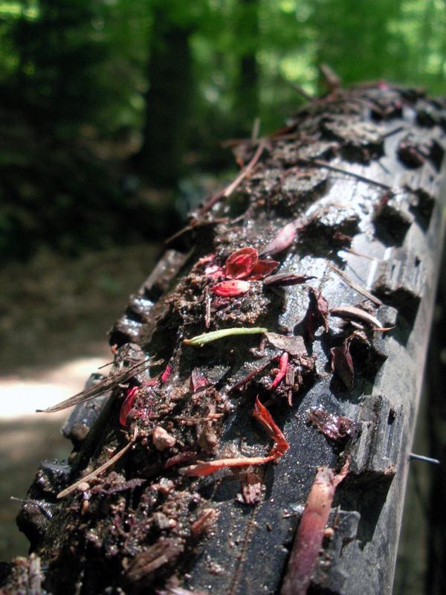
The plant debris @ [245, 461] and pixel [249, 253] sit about 0.043 m from each other.
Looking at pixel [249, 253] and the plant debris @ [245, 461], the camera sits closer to the plant debris @ [245, 461].
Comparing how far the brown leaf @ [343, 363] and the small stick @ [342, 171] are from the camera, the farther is the small stick.
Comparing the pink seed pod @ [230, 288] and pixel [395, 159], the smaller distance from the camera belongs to the pink seed pod @ [230, 288].
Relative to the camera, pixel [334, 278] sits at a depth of 0.151 m.
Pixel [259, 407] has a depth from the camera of 0.130 m.
